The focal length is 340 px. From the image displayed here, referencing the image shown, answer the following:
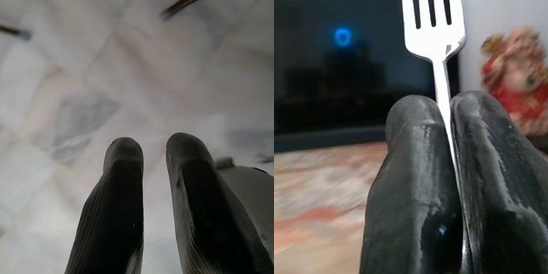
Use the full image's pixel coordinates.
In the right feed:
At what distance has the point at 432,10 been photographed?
0.443 feet

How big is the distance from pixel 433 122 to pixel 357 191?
0.52 metres

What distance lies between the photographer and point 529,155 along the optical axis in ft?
0.22

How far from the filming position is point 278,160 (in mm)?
837

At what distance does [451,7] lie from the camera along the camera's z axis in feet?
0.42

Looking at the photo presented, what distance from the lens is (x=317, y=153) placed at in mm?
864

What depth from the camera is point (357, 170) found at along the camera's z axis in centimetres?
70.4

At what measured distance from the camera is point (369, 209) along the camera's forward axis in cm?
7.0

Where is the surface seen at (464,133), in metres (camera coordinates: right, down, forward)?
(0.012, -0.001, 0.076)

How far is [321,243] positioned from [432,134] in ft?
1.34

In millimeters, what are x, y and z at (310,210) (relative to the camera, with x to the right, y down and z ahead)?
(-158, 114, 530)

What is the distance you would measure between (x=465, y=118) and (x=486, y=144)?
0.01 m

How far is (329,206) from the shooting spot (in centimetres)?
53.7

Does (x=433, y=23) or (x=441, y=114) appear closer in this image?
(x=441, y=114)

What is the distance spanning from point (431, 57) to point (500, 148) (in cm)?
6.2
